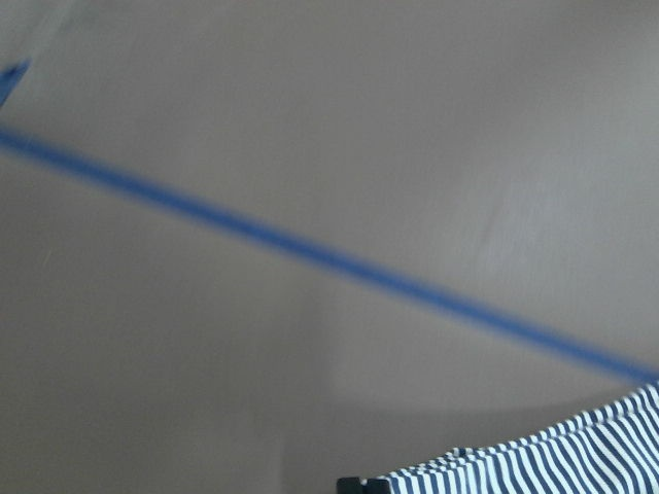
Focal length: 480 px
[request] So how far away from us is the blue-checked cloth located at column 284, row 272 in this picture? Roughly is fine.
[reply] This image doesn't seem to have a blue-checked cloth in it.
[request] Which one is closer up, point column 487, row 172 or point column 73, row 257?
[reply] point column 73, row 257
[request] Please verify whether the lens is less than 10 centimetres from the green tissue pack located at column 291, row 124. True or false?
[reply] I don't see the green tissue pack anywhere in the frame.
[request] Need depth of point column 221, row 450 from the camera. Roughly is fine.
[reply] 20 centimetres
